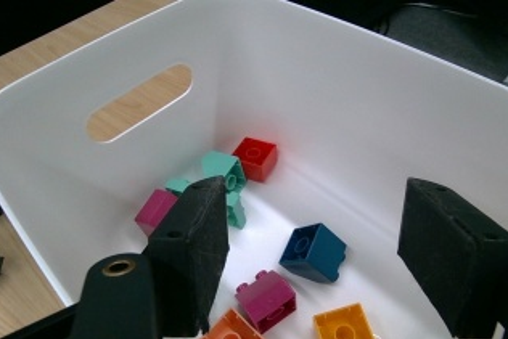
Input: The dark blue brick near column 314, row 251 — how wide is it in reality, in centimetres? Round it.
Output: 4
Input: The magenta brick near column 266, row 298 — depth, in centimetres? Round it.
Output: 22
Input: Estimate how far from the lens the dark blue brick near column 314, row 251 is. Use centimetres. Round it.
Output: 24
